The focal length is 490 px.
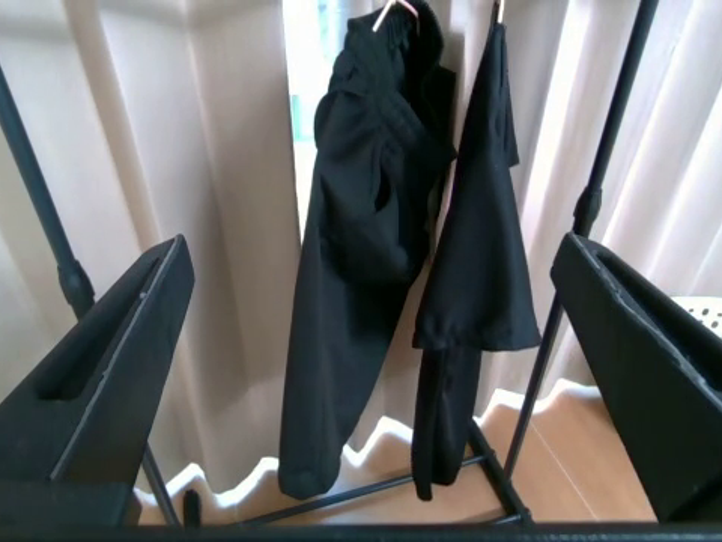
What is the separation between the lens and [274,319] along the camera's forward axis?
0.958m

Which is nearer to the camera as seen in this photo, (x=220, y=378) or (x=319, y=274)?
(x=319, y=274)

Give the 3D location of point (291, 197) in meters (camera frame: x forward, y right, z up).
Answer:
(0.809, -0.120, 0.123)

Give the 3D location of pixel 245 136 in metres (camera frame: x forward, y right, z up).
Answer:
(0.744, -0.181, 0.210)

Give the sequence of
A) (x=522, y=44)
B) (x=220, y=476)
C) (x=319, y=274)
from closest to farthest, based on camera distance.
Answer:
(x=319, y=274)
(x=522, y=44)
(x=220, y=476)

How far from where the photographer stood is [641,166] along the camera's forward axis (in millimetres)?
948

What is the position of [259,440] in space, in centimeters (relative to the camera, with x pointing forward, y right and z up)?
(117.9, -25.3, -41.6)

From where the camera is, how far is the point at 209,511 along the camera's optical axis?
116.0 cm

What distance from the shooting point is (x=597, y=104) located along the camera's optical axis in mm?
847

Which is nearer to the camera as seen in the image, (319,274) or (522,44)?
(319,274)

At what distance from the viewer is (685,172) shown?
3.173 feet

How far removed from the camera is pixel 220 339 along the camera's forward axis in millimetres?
943

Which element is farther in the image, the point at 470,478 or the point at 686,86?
the point at 470,478

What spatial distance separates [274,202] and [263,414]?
0.558m

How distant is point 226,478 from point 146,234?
70.7 cm

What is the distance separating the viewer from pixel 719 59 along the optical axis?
2.774ft

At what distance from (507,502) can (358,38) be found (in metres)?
1.139

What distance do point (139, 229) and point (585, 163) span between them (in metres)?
0.801

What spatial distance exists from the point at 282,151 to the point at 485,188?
35.9cm

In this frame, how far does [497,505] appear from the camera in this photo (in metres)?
1.229

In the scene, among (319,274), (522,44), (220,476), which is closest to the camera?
(319,274)

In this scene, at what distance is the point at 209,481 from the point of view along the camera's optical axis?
1143 millimetres

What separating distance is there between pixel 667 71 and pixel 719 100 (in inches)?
5.02
